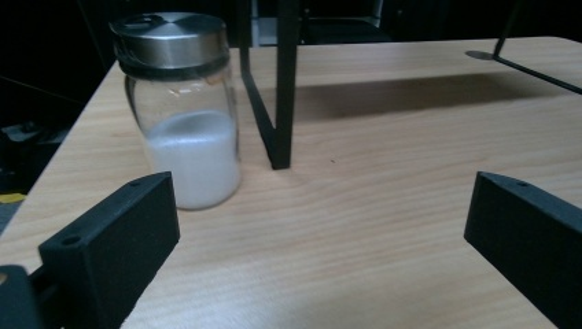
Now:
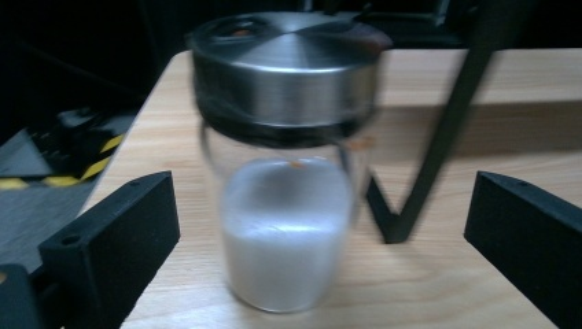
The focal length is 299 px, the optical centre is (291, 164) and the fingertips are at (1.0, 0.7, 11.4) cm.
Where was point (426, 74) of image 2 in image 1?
[337, 62]
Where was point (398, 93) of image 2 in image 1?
[310, 76]
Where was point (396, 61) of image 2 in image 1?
[309, 53]
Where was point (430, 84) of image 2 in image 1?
[338, 69]
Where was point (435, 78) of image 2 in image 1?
[344, 65]
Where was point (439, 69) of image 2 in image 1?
[348, 58]
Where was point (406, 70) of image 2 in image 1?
[320, 60]
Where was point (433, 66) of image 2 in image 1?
[345, 56]
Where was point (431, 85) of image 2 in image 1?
[339, 70]
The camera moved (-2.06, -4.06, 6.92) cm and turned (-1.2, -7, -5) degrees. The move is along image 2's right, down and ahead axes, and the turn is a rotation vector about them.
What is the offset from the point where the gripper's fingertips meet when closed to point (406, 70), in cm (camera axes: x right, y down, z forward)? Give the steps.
Same point in image 1: (320, 60)
Lens distortion: small
Corrected for the turn = (320, 60) rotated by (1.2, 7, 5) degrees = (367, 55)
Disparity in x = 367 - 406 = -39 px
Pixels from centre = 367 - 291 = 76 px
Depth = (focal length * move right - pixels from centre * move ahead) / disparity = (299 * (-2.06) - 76 * 6.92) / (-39) = (-615.94 - 525.92) / (-39) = -1141.86 / (-39) = 29.3 cm
Right of the camera ~ 11.4 cm
Down from the camera ~ -9.3 cm
From the fingertips = (right, down, depth) - fingertips = (11.4, -9.3, 29.3) - (1.0, 0.7, 11.4) = (10.4, -10.0, 17.9) cm
If I closed now, would that point be between the fingertips? no
